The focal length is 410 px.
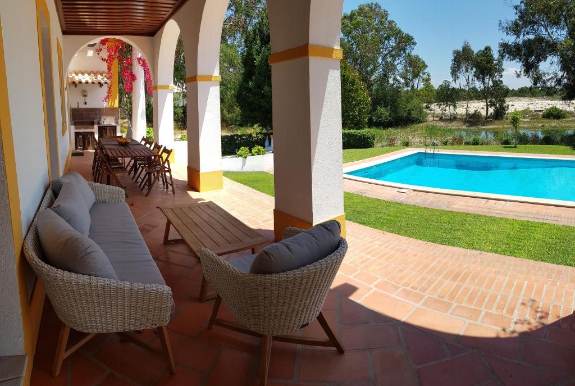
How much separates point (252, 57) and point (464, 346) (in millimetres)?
16204

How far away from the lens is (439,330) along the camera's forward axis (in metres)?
2.99

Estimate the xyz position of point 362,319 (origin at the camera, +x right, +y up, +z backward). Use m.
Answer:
(0.57, -0.97, -3.15)

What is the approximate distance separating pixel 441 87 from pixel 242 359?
114 feet

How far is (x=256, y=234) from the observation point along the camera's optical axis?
3697 millimetres

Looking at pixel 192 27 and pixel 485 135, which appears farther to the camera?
pixel 485 135

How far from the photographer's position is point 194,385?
92.8 inches

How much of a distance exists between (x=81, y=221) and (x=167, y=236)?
1.67 metres

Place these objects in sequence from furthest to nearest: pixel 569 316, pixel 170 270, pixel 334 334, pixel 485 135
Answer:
pixel 485 135, pixel 170 270, pixel 569 316, pixel 334 334

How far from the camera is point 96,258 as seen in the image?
7.54ft

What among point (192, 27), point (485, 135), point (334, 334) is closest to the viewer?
point (334, 334)

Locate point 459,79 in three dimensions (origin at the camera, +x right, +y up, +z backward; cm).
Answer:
(1393, 921, -3334)

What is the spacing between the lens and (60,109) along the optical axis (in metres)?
7.70

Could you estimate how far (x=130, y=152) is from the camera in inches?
313

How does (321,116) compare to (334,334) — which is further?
(321,116)

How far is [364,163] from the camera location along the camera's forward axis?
13.2 m

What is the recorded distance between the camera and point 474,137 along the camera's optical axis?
19938 mm

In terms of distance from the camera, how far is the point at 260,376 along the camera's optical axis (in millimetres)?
2357

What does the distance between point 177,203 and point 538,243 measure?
17.9 feet

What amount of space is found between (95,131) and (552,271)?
1522 cm

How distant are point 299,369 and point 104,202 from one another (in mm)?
3241

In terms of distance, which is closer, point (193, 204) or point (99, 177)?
point (193, 204)

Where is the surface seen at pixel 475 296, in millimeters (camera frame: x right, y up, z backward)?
(1619, -888, -3529)
